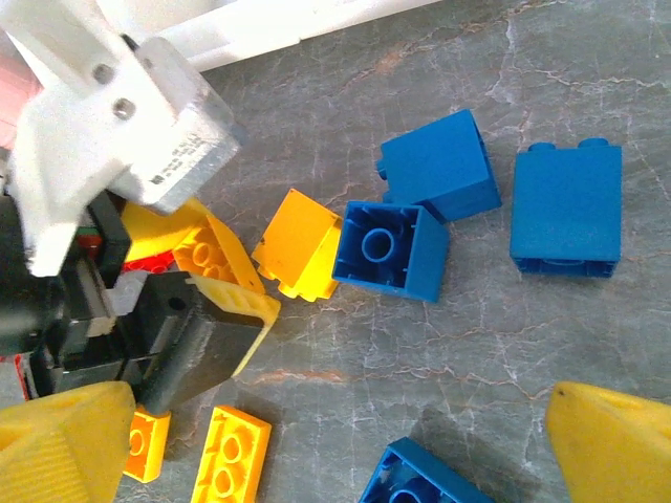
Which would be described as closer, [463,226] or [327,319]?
[463,226]

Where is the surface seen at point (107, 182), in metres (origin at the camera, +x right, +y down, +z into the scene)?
(-0.068, -0.019, 0.119)

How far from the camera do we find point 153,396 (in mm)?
161

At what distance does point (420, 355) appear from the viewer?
17.7 cm

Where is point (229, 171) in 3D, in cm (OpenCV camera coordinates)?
(-7.2, -5.0, 26.5)

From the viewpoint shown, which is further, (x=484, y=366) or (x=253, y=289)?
(x=253, y=289)

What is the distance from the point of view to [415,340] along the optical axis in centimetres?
18.0

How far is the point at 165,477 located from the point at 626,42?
0.313m

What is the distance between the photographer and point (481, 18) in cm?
20.0

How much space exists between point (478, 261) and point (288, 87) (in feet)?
0.530

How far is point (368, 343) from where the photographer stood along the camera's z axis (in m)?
0.191

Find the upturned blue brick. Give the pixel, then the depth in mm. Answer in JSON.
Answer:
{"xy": [390, 248], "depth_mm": 151}

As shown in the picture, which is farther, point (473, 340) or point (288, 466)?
point (288, 466)

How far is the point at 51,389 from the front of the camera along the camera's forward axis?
138 millimetres

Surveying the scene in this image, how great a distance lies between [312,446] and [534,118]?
0.588 feet

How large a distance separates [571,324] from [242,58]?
22.2 centimetres

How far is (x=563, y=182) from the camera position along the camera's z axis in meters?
0.135

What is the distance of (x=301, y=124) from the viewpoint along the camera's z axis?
0.243 m
